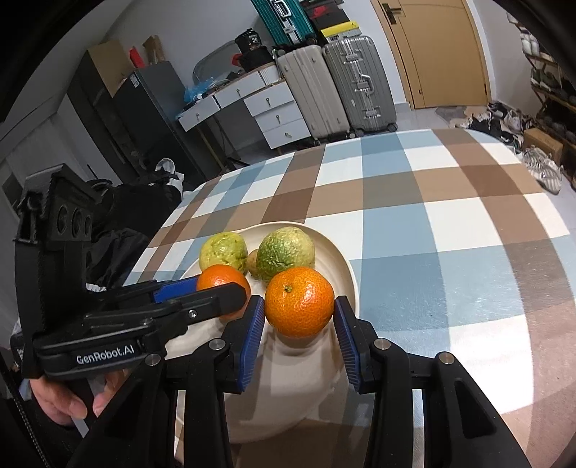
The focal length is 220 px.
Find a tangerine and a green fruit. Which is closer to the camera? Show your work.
Tangerine: pixel (298, 301), depth ≈ 10.9 cm
Green fruit: pixel (287, 247), depth ≈ 15.9 cm
Comparison: 10.9 < 15.9
Answer: tangerine
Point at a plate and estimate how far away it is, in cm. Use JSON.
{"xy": [295, 372], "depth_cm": 13.3}
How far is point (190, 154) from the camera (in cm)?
173.5
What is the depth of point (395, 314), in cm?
13.7
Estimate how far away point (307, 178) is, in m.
0.312
